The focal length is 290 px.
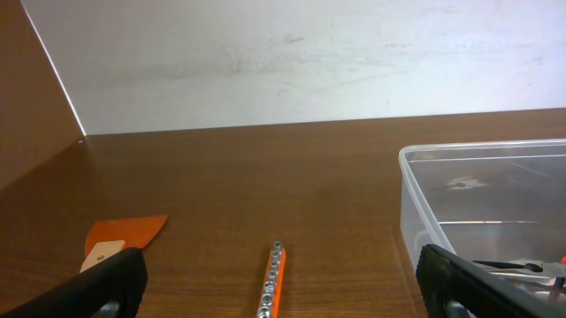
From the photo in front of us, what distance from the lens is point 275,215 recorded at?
372 mm

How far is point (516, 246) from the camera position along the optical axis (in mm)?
294

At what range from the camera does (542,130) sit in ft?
1.66

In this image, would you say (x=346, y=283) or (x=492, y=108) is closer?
(x=346, y=283)

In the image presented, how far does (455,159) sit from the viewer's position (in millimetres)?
294

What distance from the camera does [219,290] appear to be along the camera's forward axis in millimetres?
281

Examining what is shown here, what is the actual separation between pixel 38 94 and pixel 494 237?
0.81 meters

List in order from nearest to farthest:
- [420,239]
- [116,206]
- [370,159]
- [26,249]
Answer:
1. [420,239]
2. [26,249]
3. [116,206]
4. [370,159]

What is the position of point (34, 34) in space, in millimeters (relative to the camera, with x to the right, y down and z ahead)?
(-510, -258, 582)

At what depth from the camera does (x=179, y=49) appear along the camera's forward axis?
22.80 inches

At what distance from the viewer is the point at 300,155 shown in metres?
0.51

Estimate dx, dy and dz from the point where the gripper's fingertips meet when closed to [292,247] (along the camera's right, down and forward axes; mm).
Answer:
(10, 65, 227)

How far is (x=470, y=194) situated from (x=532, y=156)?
0.07 metres

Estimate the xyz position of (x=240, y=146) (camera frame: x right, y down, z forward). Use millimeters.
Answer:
(-84, -27, 562)

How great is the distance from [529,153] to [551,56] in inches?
15.84

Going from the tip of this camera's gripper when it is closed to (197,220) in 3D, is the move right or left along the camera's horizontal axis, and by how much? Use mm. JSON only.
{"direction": "left", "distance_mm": 112}

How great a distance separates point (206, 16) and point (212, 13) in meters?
0.01

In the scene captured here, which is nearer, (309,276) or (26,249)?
(309,276)

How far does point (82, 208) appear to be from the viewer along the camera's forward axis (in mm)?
425

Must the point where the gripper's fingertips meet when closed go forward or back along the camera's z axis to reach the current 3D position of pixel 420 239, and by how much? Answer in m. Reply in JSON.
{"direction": "forward", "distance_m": 0.142}

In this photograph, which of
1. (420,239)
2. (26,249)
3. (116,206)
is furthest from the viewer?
(116,206)

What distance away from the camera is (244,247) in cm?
32.8

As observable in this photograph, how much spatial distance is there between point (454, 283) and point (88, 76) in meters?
0.75

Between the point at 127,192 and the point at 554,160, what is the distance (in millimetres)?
545

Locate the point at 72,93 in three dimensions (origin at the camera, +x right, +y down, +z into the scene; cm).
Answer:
(-47.9, -15.1, 64.3)

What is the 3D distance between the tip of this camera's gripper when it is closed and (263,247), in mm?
240

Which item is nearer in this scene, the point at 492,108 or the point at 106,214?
the point at 106,214
